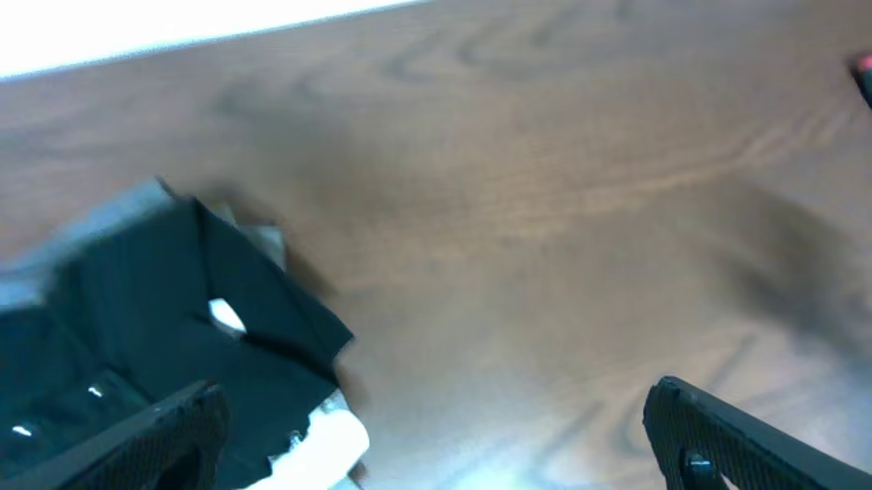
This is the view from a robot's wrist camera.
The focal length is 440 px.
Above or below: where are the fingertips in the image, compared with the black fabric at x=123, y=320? Below.
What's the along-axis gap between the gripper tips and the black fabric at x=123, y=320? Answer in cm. About 15.9 centimetres.
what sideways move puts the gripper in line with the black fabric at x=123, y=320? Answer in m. Left by 0.202 metres.
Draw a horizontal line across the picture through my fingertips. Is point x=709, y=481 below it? Yes.
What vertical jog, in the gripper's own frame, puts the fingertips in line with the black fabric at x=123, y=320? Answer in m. Down by 0.094 metres.
